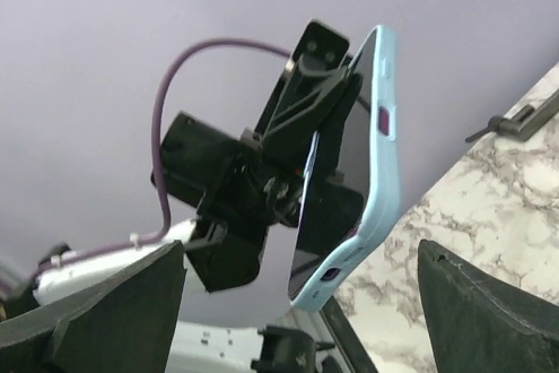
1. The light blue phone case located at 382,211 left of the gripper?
Nope.
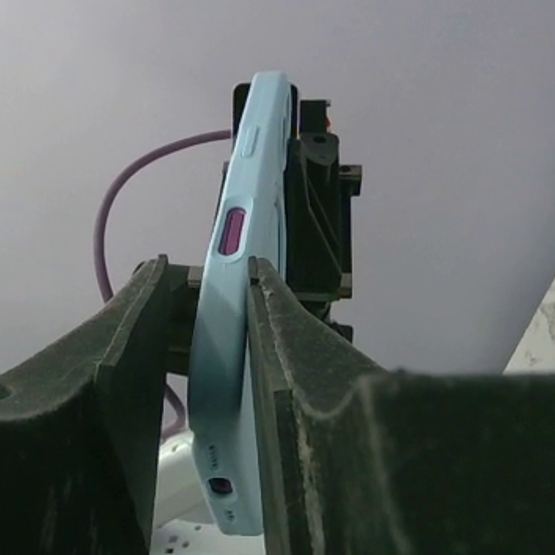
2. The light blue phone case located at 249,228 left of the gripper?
Nope.
